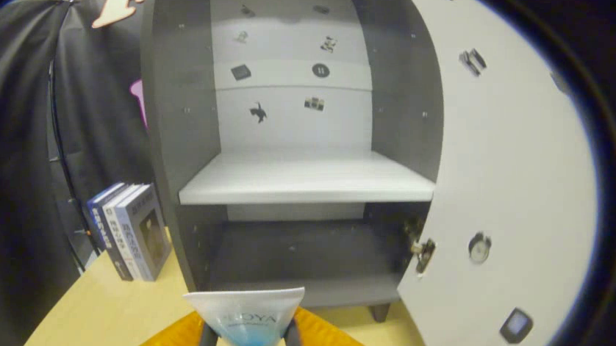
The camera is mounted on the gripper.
Has the spot at pixel <136, 66> got more than 100 cm of space between it and the camera?
Answer:
No
How far away does the spot at pixel <256, 127> sit from the point where this was shot in centimetres?
Answer:
49.9 cm
What's the camera's distance to the spot at pixel <236, 141> in centimetres?
Answer:
50.2 cm
Depth of the spot at pixel <123, 307> from the viewer in centimetres?
Answer:
33.3 cm
If I'm looking through this camera, how far away is the spot at pixel <116, 103> in centimetres?
Answer:
55.2 cm
Is the spot at pixel <322, 312> at a shallower depth than the spot at pixel <330, 178>?
Answer:
No
Distance of the spot at pixel <330, 178> relative to the spot at pixel <322, 312> in centimetres?
Answer:
32.1 cm
